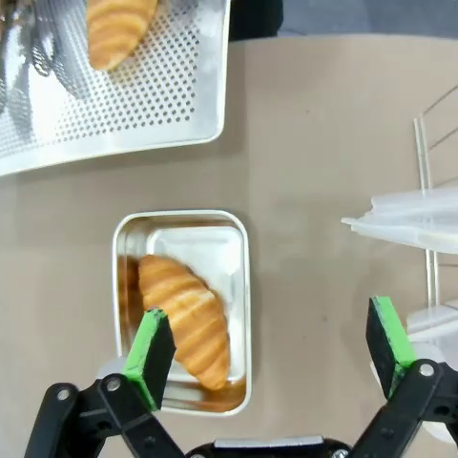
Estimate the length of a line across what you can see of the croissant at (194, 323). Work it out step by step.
Physical size ≈ 14.1 cm
Edges: (149, 255), (228, 373)
Size in the image = √((228 − 149)² + (373 − 255)²) = 142 px
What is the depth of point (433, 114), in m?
0.33
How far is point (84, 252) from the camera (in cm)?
35.6
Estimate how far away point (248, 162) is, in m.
0.34
